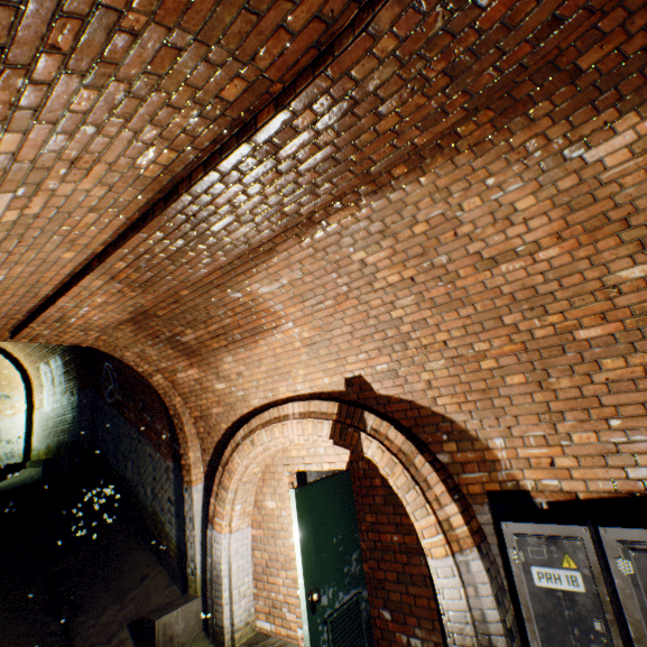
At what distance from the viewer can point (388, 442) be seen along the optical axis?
382 centimetres

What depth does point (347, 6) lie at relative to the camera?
4.69ft

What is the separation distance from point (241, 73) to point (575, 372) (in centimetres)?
320

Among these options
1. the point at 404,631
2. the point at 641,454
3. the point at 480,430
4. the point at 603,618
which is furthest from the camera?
the point at 404,631

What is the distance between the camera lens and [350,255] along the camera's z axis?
3.26m

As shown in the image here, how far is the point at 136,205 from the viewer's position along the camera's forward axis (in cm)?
252

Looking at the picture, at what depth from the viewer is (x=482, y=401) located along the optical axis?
11.3 ft

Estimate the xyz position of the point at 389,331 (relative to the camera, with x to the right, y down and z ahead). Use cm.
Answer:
(70, 8, 373)

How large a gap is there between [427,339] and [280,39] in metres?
2.77

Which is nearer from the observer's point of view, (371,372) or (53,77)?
(53,77)

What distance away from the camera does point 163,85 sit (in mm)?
1548

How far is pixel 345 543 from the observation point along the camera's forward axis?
4192mm

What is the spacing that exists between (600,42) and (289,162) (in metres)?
1.67

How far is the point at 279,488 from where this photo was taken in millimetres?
5340

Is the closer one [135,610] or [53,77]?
[53,77]

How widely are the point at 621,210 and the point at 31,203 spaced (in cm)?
364

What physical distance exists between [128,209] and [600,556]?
13.8 feet

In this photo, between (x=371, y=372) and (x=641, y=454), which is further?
(x=371, y=372)

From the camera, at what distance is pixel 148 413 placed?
25.0 ft

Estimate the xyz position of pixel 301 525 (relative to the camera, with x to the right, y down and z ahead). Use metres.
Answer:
(-0.22, 2.07, 3.77)

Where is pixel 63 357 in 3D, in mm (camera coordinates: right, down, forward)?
(-7723, 980, 10941)

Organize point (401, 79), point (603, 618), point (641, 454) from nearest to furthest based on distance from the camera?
point (401, 79)
point (603, 618)
point (641, 454)

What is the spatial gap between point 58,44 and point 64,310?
353 centimetres
